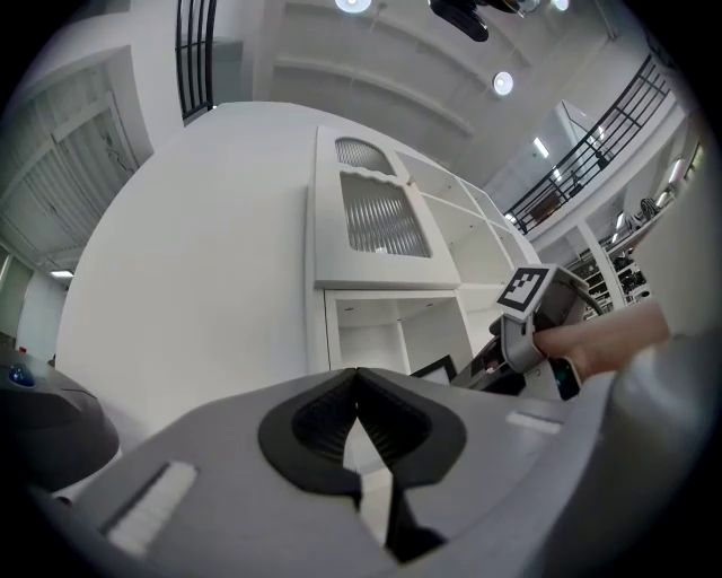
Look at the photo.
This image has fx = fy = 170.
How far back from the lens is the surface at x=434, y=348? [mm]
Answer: Around 376 mm.
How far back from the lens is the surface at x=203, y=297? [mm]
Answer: Around 376 mm.
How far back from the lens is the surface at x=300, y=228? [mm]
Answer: Around 554 mm.
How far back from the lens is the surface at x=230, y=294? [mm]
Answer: Around 404 mm.
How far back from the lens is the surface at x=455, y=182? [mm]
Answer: Around 716 mm.
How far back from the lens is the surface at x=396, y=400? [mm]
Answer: Around 70 mm.
